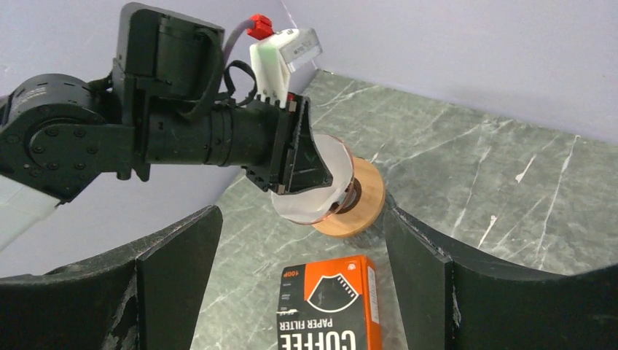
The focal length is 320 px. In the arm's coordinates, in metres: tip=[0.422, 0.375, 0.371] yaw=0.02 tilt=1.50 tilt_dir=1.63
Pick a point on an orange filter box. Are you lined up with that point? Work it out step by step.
Orange filter box: at (327, 313)
Spot straight below the gripper: (440, 329)
Error right in the image: about -0.132 m
Error up in the image: about 0.022 m
Image right, in the arm's axes = (cos(yaw), sin(yaw)) = (cos(0.02), sin(0.02)) = (1.000, 0.020)
Image up, in the arm's axes = (-sin(yaw), cos(yaw)) = (-0.020, 1.000)
Move = error right * image right + error up * image up = -0.132 * (1.000, 0.020) + 0.022 * (-0.020, 1.000) = (-0.132, 0.019) m
Target = tip + move = (0.422, 0.375) + (-0.132, 0.019) = (0.290, 0.394) m
Distance to move = sqrt((-0.132)^2 + 0.019^2) = 0.133 m
Lined up (within 0.02 m)? 0.133 >= 0.02, so no
